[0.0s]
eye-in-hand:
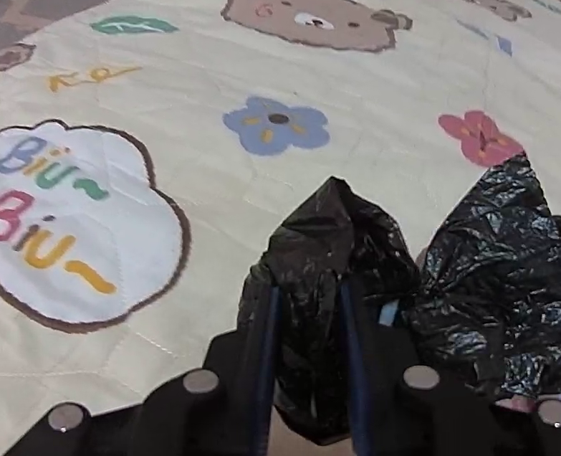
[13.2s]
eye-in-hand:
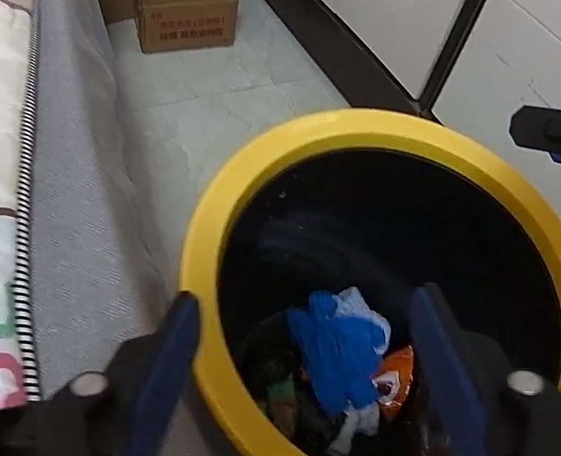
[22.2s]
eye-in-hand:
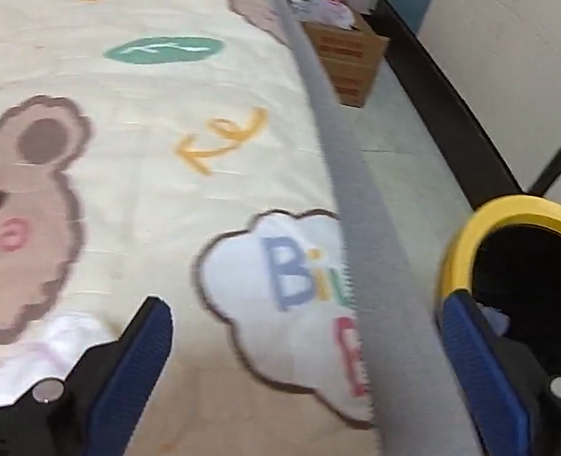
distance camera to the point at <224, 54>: 0.377 metres
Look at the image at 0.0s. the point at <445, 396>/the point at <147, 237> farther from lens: The point at <147, 237>
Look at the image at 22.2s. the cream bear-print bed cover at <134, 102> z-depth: 0.308 metres
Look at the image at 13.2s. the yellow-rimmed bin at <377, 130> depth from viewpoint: 0.309 metres
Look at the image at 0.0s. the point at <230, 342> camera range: 0.093 metres
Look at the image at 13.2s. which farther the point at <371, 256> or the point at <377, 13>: The point at <377, 13>
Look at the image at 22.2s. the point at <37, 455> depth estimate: 0.059 metres
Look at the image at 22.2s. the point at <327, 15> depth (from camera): 1.144 metres
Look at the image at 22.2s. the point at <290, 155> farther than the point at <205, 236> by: 0.067 metres
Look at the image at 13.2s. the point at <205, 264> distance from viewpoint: 0.224 metres
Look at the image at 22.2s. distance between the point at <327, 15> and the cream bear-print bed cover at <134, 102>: 1.009 metres
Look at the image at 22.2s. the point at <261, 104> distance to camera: 0.343 metres
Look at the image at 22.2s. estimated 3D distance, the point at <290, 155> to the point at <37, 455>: 0.275 metres
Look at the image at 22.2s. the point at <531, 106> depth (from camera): 0.917 metres
